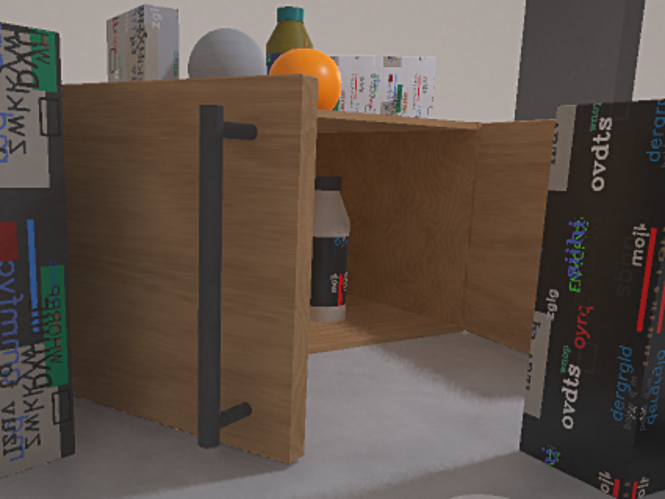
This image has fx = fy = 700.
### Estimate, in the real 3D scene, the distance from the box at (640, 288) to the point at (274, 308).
173 mm

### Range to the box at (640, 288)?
329 mm

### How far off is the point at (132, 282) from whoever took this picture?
399 mm

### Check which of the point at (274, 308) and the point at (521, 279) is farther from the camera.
the point at (521, 279)

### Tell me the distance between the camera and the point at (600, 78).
1874 mm

